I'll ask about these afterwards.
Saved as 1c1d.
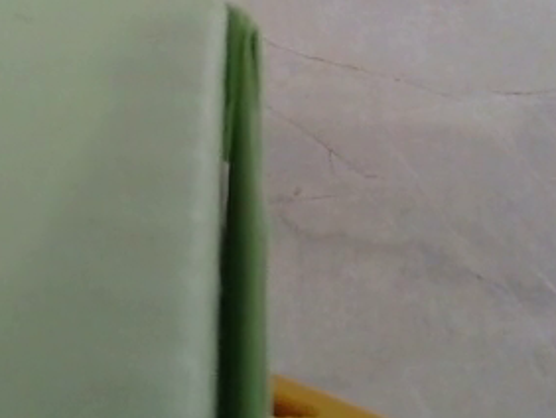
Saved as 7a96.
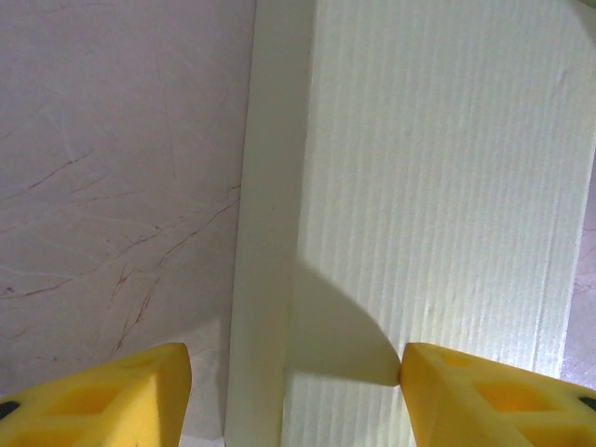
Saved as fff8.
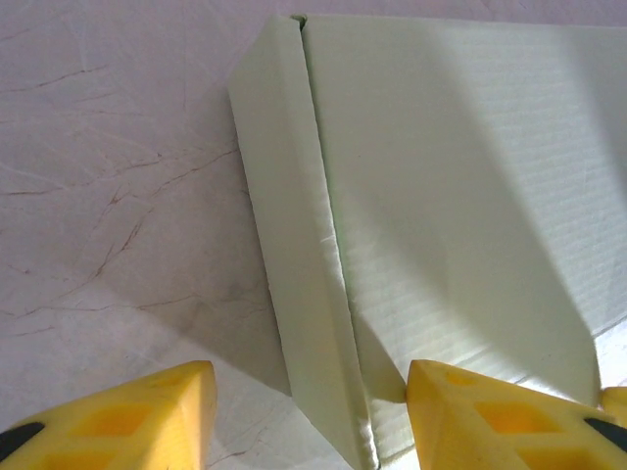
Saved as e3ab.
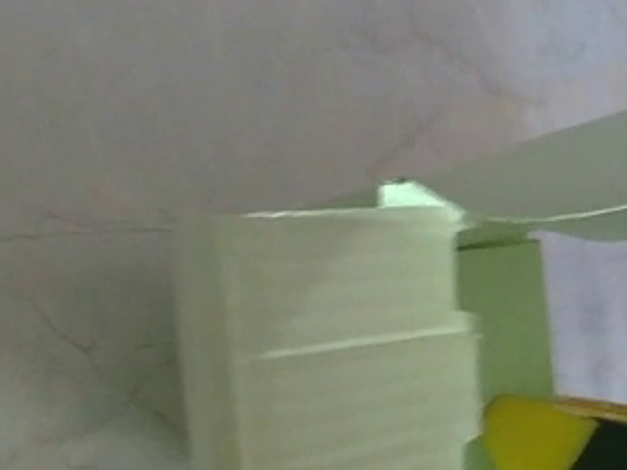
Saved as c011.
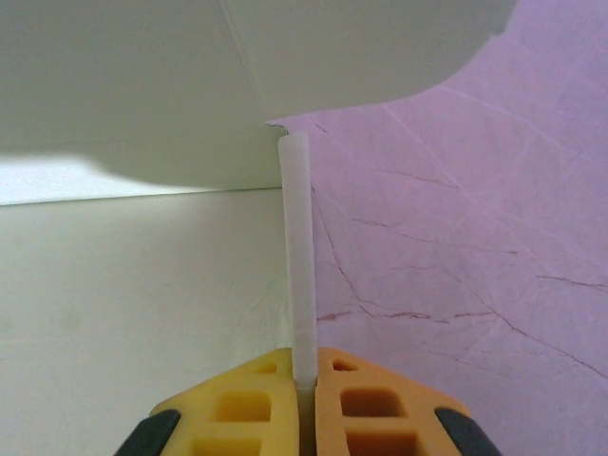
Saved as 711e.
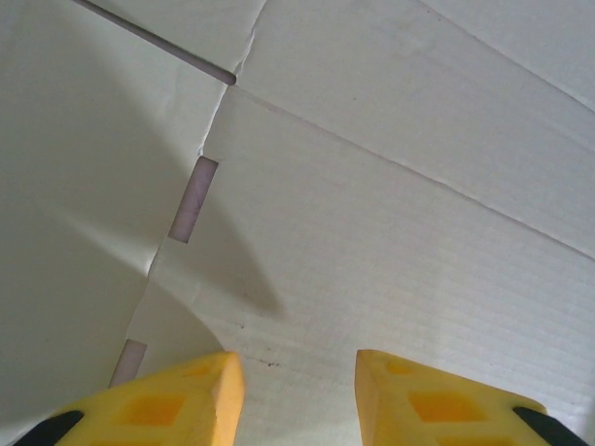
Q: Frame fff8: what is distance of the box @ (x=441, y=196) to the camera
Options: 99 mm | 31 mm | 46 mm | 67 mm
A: 99 mm
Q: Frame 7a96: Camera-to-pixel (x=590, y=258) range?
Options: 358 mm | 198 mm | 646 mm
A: 198 mm
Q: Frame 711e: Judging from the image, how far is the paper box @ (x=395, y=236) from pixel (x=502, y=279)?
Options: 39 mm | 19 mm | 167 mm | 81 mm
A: 39 mm
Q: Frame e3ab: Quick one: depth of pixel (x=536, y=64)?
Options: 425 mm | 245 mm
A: 425 mm
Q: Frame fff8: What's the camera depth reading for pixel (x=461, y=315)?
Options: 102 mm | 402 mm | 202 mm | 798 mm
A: 102 mm
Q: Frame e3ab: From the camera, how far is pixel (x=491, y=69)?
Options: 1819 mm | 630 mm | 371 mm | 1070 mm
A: 371 mm
